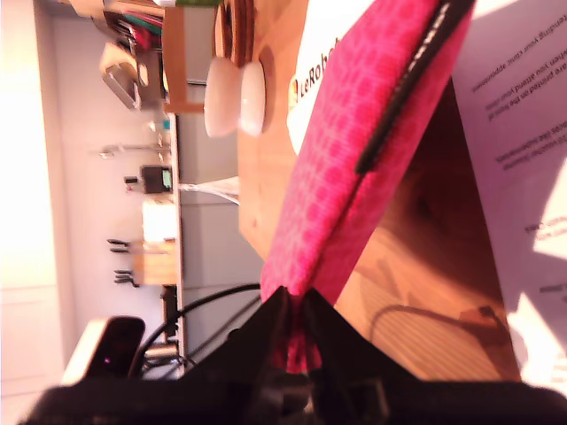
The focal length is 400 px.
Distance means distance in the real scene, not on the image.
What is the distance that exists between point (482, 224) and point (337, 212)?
0.12m

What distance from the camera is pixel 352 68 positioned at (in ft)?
0.38

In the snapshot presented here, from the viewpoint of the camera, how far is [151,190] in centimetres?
286.9

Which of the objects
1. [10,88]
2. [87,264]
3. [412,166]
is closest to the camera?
[412,166]

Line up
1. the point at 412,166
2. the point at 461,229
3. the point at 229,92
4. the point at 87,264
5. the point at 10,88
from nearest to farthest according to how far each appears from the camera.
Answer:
the point at 461,229
the point at 412,166
the point at 229,92
the point at 10,88
the point at 87,264

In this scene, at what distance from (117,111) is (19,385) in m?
1.96

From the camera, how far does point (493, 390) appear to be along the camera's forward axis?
0.181 ft

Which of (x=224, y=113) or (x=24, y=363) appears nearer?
(x=224, y=113)

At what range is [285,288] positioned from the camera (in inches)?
4.91

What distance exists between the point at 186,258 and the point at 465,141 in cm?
259.3

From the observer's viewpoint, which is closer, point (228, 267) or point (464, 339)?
point (464, 339)

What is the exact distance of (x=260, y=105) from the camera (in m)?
0.65

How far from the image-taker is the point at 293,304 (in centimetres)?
11.8

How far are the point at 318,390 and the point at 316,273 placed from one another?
33 mm

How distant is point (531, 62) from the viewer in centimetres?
16.6

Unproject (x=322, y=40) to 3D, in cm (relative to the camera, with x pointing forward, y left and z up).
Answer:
(40.2, -3.2, 17.4)

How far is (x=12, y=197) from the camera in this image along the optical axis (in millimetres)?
2522

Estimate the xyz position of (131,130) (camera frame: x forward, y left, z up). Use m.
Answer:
(2.881, 1.130, 0.604)

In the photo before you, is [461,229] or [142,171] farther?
[142,171]

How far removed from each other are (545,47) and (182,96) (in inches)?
45.89

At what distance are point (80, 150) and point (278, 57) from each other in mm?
2670

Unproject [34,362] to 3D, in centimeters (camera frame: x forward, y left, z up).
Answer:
(265.7, 168.3, -97.8)

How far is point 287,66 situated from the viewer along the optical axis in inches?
20.68
